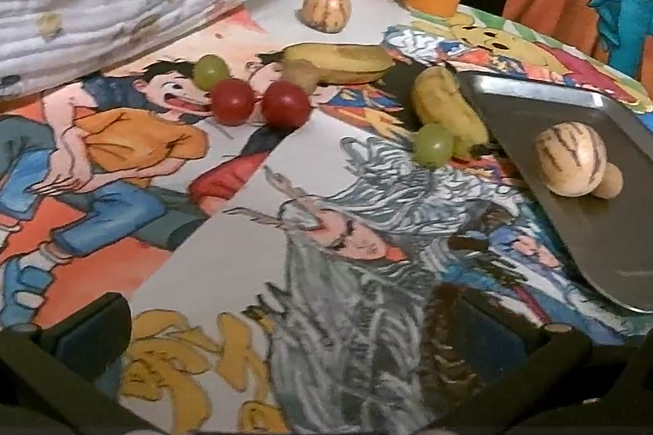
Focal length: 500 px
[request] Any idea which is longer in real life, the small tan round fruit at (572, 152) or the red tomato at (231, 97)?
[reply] The small tan round fruit.
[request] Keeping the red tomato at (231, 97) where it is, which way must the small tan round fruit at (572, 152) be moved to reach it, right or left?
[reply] Left.
